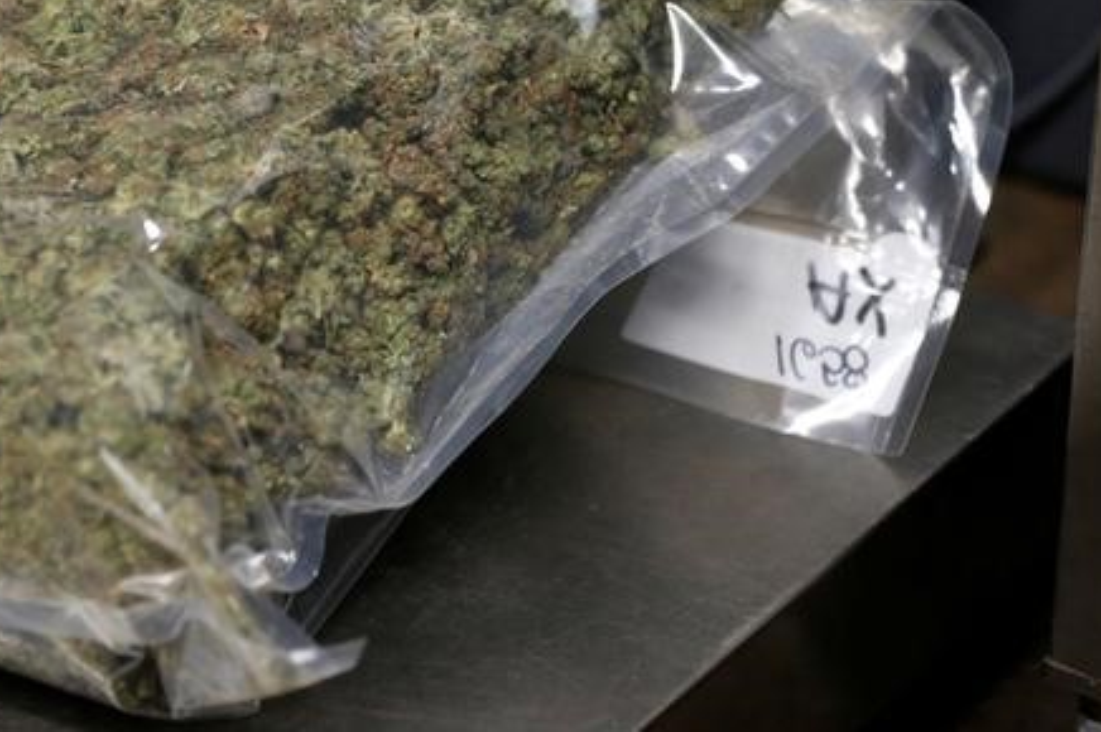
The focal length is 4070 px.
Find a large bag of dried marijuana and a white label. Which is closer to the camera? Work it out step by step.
Large bag of dried marijuana: at (183, 238), depth: about 134.3 cm
White label: at (794, 311), depth: about 150.2 cm
Compare the depths: 134.3 < 150.2
Answer: large bag of dried marijuana
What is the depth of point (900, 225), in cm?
150.9
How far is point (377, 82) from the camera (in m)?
1.404
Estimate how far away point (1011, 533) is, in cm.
152.3
